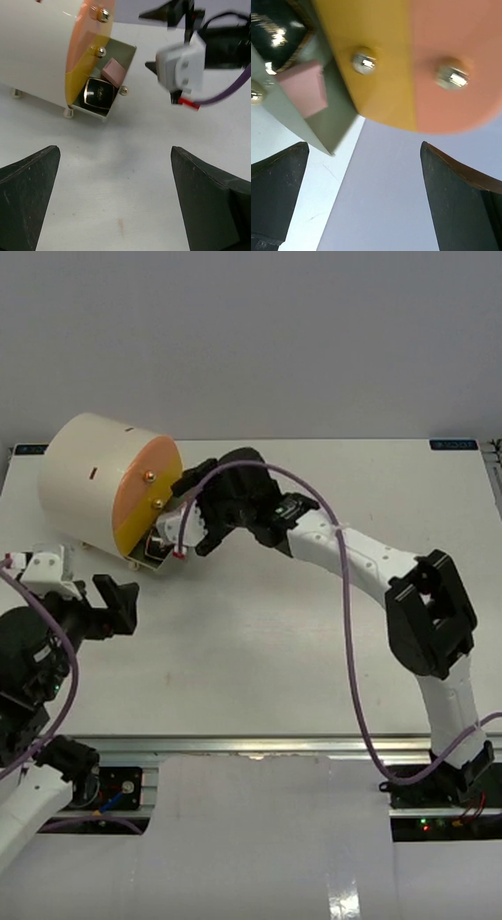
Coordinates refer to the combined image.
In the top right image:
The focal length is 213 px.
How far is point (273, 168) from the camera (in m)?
0.099
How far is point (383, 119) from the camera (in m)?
0.267
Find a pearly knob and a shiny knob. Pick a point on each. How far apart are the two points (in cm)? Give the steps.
Pearly knob: pixel (251, 93), depth ≈ 18.1 cm
Shiny knob: pixel (363, 61), depth ≈ 18.0 cm
Offset across the image ≈ 10.0 cm
Depth offset = 18.1 − 18.0 = 0.1 cm
Straight-line distance = √(offset across the image² + depth offset²) = √(10.0² + 0.1²) = 10.0 cm
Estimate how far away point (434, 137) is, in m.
0.430
